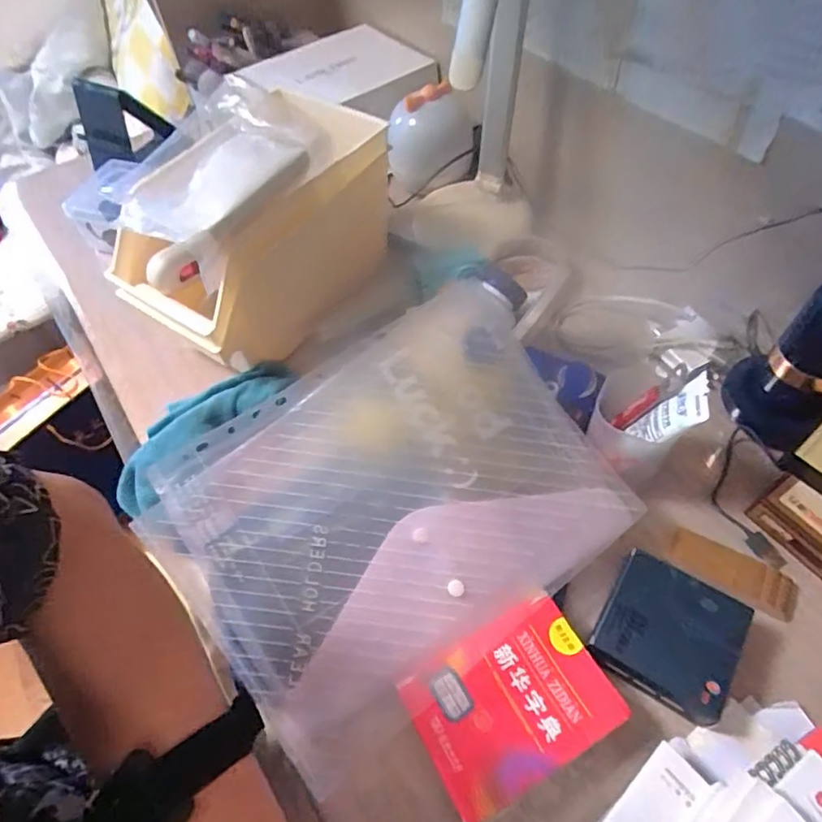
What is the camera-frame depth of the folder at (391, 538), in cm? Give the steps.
Opposite edges: (213, 629), (566, 412)
Real span across the line of sight: about 32.0 cm
Span in pixels = sqrt((566 - 213)^2 + (629 - 412)^2) = 414 px
Focal length: about 560 px
Distance from the camera = focal length * real span / span in pixels = 560 * 32.0 / 414 = 43.3 cm
